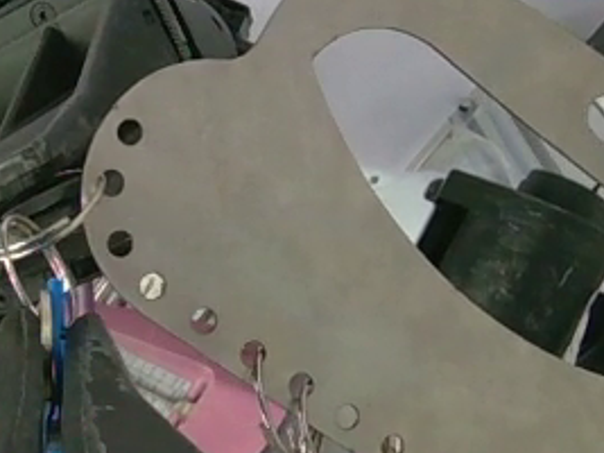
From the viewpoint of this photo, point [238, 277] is 6.5 in away.
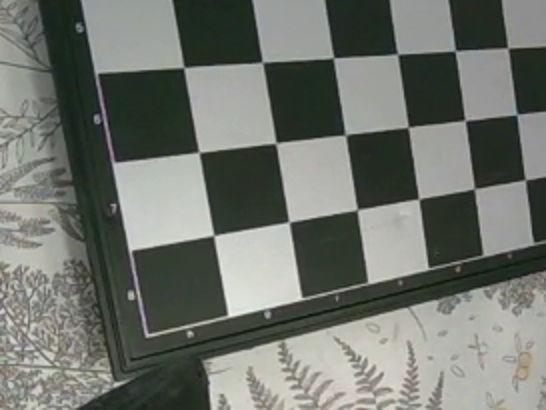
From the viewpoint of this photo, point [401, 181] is 16.5 in away.
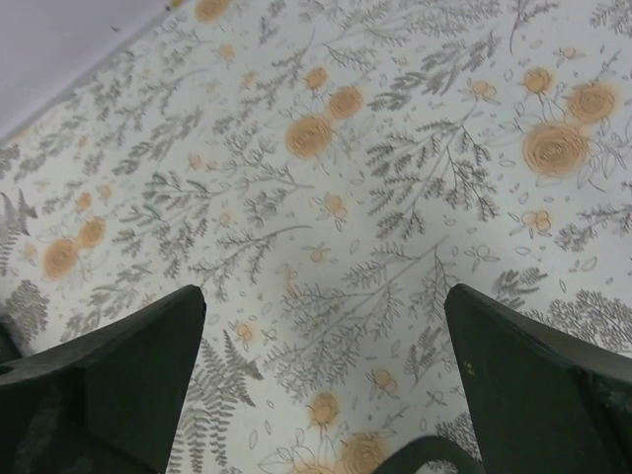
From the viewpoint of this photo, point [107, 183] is 16.3 in away.
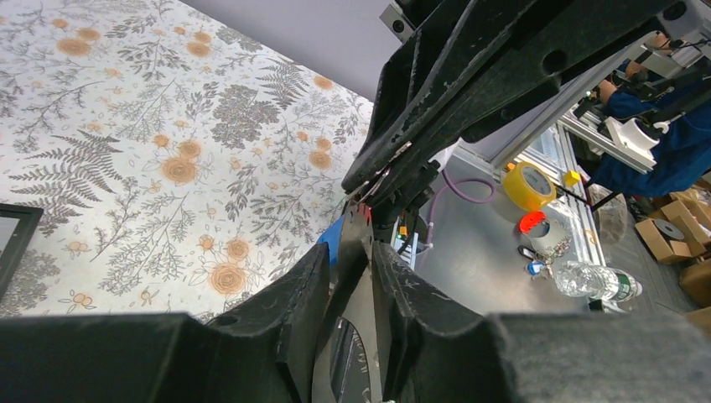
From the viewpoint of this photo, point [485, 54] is 4.7 in away.
